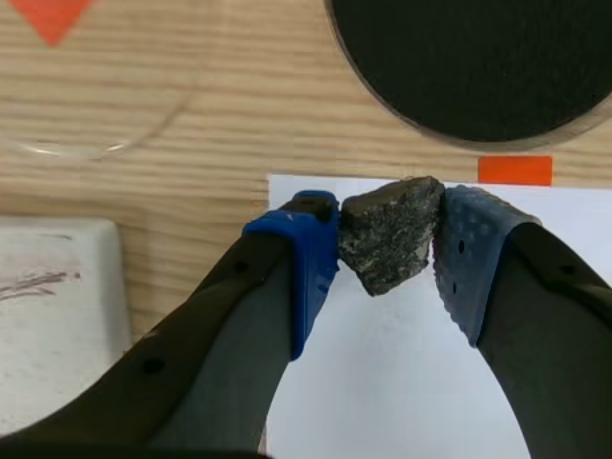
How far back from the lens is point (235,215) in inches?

approx. 6.0 inches

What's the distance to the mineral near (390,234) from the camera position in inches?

approx. 5.5 inches

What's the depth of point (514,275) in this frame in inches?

approx. 4.3 inches

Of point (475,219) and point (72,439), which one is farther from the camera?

point (475,219)

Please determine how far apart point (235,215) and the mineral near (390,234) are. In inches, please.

approx. 1.8 inches

